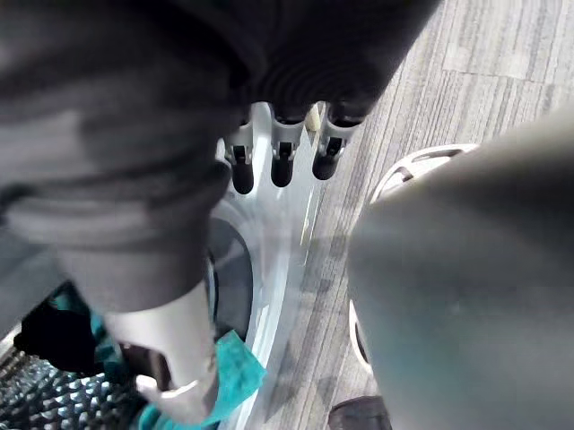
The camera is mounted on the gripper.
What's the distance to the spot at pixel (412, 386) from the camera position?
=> 4.3in.
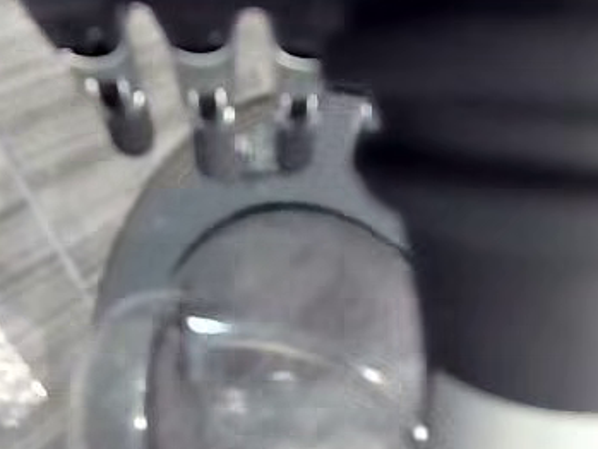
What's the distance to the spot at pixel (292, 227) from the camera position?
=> 11.0in.
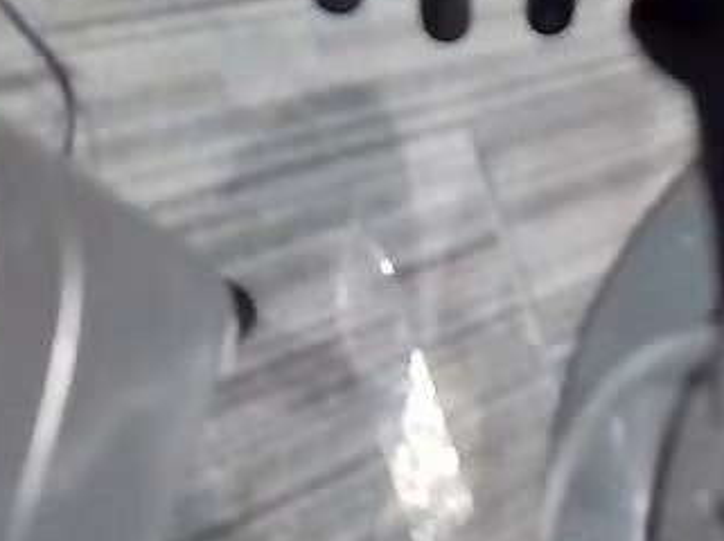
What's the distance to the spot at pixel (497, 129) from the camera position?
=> 24.7in.
